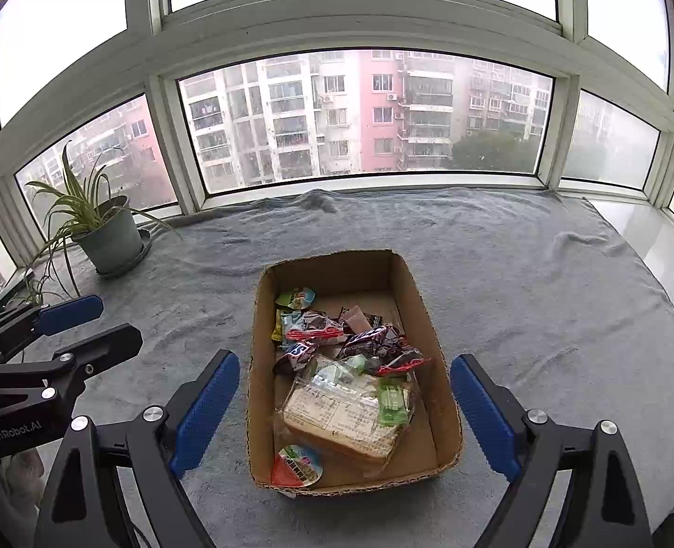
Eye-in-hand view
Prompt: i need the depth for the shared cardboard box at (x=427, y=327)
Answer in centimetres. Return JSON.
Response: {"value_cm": 27.4}

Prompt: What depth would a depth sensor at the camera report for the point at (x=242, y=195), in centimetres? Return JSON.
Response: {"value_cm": 60.3}

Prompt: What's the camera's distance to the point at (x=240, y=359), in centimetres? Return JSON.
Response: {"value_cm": 32.8}

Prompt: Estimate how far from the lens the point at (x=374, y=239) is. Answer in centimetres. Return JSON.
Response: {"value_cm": 48.0}

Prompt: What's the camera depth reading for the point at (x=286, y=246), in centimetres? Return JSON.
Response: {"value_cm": 48.2}

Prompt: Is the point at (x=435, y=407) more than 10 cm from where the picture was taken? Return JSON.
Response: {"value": true}

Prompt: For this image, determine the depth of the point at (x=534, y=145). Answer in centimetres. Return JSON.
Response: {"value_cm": 56.1}

